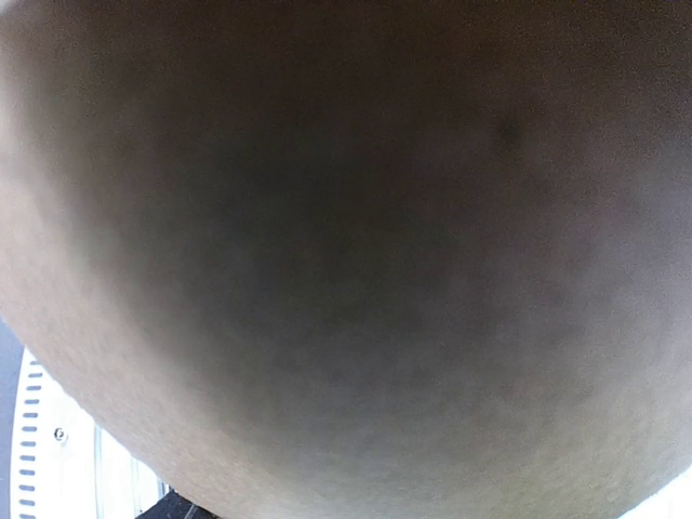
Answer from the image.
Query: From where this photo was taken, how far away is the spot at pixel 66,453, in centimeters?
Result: About 17.7cm
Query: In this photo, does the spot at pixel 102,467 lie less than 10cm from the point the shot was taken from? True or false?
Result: False
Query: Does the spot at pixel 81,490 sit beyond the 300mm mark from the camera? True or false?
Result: False
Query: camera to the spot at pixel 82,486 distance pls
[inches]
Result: About 6.6in
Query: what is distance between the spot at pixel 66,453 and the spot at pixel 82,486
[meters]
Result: About 0.026m
